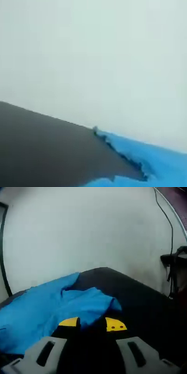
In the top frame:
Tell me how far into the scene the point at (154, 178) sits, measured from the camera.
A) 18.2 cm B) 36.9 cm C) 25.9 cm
C
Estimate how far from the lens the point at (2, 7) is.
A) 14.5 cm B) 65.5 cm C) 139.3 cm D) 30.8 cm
B
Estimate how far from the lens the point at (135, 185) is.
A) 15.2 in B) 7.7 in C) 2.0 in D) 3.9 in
B
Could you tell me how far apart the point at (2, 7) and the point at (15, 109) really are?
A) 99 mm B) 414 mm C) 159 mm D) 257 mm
B
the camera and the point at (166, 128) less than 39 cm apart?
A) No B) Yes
A
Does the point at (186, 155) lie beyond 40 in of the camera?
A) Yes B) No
B
